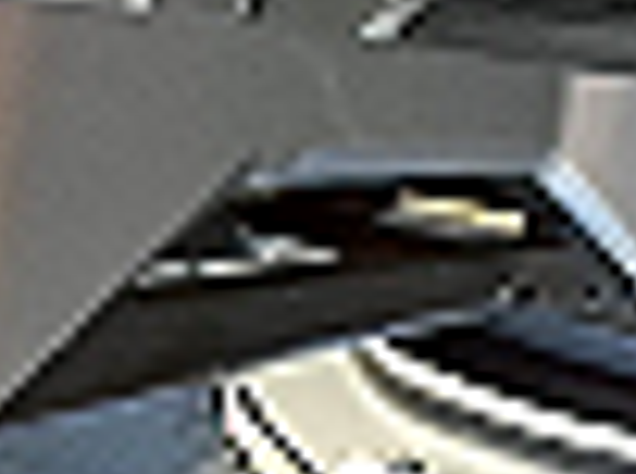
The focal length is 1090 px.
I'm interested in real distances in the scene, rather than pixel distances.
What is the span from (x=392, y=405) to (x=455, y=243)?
23.2cm

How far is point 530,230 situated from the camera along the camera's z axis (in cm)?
32.1

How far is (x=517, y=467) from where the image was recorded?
47.4cm

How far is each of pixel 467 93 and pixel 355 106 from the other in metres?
0.041

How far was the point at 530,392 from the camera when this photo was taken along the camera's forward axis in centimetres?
47.2

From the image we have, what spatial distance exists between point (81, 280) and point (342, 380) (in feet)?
1.173

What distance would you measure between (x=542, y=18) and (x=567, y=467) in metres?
0.190

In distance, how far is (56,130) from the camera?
181 millimetres

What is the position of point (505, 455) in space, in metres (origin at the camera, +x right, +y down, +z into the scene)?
(0.082, 0.095, 0.478)

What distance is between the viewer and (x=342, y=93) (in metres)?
0.226

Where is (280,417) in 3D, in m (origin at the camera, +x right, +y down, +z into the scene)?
(-0.016, 0.090, 0.568)

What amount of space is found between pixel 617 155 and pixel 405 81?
0.312 ft

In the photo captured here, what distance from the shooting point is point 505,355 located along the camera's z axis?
51.0cm

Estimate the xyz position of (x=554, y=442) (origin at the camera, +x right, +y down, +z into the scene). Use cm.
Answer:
(10.1, 8.8, 46.2)

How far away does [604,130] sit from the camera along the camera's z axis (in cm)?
30.1

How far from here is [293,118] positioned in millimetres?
216

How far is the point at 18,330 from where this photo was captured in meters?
0.185
